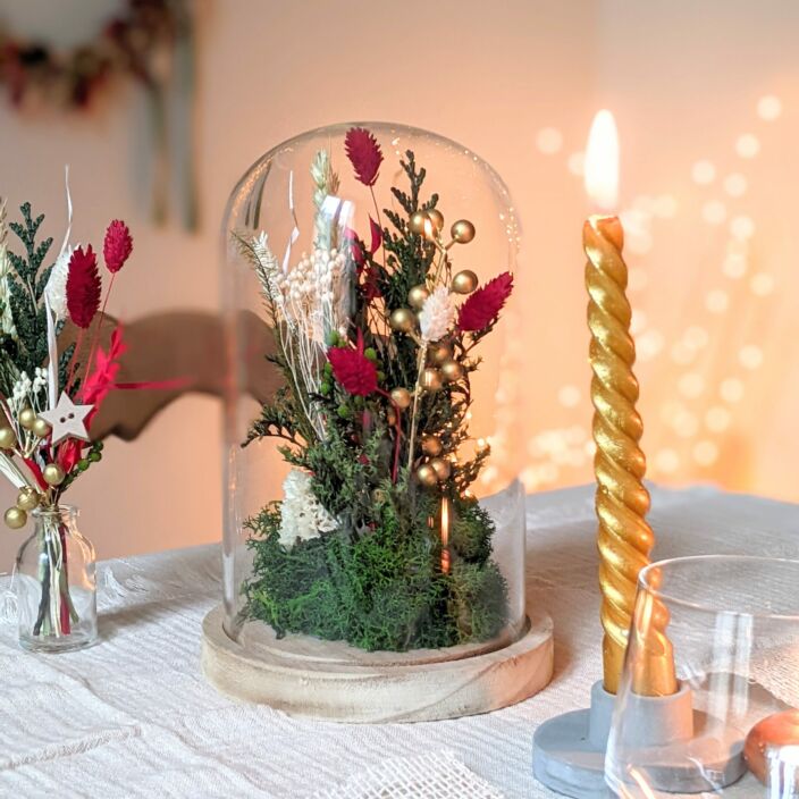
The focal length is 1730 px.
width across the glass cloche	12.8 centimetres
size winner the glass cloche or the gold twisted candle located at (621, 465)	the glass cloche
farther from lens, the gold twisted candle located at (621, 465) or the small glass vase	the small glass vase
